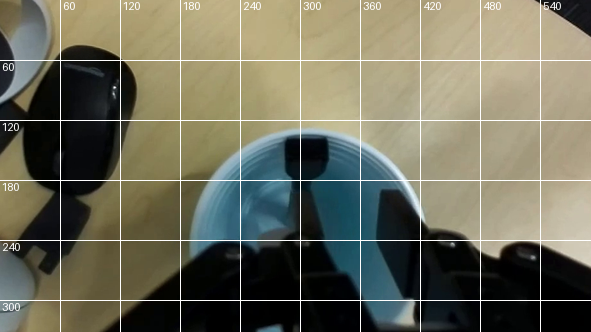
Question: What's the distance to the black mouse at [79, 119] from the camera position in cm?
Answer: 27.9

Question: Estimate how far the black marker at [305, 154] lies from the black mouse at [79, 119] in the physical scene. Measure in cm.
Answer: 16.2

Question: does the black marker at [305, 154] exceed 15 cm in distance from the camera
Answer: Yes

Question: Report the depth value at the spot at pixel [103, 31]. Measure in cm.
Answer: 31.4

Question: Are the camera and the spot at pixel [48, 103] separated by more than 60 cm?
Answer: No

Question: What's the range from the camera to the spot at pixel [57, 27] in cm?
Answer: 31.3

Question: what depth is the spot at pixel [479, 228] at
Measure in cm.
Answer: 31.9

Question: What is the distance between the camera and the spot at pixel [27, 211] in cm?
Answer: 30.1

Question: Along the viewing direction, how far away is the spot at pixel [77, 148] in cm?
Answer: 28.1

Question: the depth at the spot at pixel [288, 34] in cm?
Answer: 32.1

